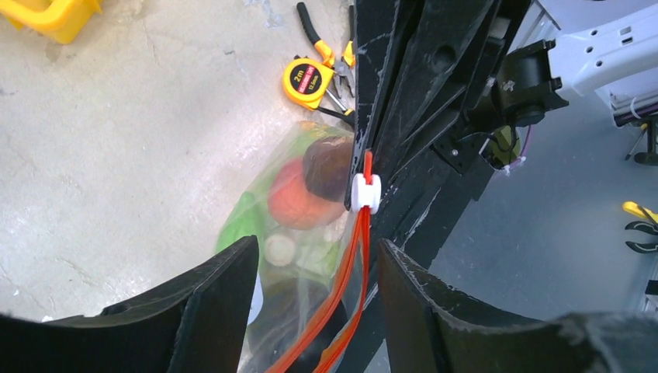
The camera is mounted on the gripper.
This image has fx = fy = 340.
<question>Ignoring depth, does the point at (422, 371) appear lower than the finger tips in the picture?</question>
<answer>Yes.</answer>
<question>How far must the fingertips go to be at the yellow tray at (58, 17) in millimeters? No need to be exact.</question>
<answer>337 millimeters.</answer>
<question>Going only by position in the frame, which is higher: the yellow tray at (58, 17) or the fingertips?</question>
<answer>The yellow tray at (58, 17).</answer>
